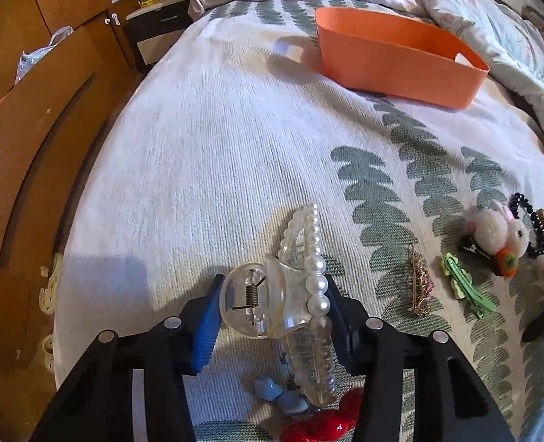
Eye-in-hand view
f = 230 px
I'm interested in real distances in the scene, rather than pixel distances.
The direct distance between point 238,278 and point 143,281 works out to 66 mm.
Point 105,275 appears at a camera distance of 128 mm.
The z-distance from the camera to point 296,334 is 101 mm.
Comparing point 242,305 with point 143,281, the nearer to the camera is point 242,305.
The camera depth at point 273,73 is 207 mm.
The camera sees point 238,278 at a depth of 105 mm.
